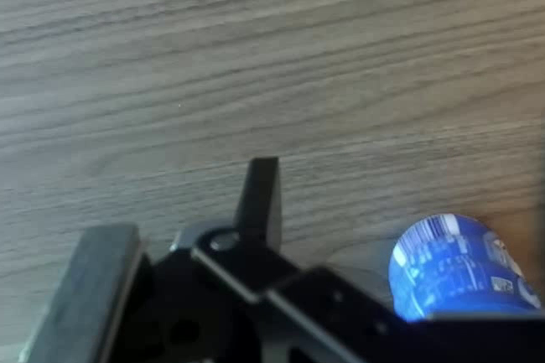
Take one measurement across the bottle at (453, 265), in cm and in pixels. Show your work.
True size ≈ 5.6 cm
Opposite edges: (388, 269), (515, 262)
Size in the image = √((515 − 388)² + (269 − 262)²) = 127 px
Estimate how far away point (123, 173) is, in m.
0.287
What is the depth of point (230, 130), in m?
0.282
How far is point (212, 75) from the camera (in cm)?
27.6
